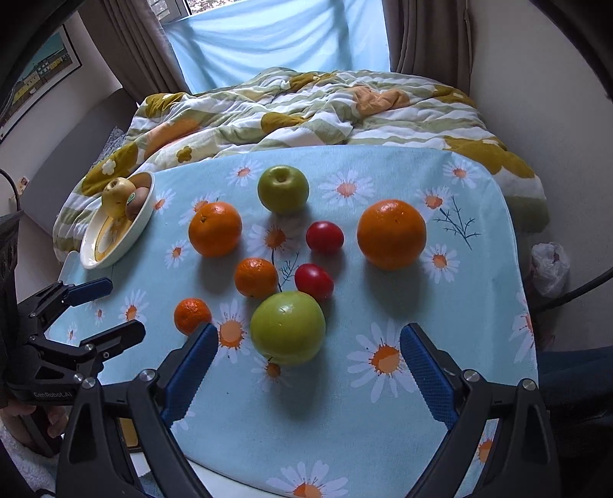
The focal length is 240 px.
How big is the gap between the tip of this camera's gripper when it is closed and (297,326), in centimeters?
1.6

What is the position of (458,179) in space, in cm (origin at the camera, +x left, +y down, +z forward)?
(-18.7, -10.3, 23.4)

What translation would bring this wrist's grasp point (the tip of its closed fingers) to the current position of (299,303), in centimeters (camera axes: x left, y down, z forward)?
(0.6, -0.9, 2.3)

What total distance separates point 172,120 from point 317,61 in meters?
0.91

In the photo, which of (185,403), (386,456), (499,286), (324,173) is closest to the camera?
(185,403)

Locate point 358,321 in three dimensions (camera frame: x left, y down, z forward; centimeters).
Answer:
(-4.2, 4.8, 18.4)

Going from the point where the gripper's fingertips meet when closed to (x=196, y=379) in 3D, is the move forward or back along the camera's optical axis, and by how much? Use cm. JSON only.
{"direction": "back", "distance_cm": 4.5}

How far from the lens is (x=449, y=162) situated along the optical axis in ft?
0.82

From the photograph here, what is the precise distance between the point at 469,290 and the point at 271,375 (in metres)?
0.19

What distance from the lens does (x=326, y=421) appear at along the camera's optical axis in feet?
0.49

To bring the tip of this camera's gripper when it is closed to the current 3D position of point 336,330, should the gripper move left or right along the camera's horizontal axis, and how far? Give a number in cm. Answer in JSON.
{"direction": "right", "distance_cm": 2.3}

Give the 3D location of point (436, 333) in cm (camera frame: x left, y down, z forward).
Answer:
(-10.6, 5.8, 16.5)

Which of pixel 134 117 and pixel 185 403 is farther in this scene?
pixel 134 117

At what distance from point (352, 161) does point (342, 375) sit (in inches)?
9.59

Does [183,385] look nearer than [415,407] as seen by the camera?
Yes

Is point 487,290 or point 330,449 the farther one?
point 487,290

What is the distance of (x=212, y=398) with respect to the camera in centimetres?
17.0

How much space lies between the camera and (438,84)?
691 millimetres

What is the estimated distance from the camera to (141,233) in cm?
29.5

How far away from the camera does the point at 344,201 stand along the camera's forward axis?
0.25 meters

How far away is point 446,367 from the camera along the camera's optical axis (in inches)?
2.86

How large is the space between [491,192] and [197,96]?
1493 mm

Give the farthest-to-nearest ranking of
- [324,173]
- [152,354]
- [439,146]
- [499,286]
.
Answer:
[439,146]
[324,173]
[152,354]
[499,286]

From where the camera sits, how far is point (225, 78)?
1.14 meters

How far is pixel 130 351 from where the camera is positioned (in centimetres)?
20.5

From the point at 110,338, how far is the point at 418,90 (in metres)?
1.06

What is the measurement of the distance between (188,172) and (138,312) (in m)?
0.24
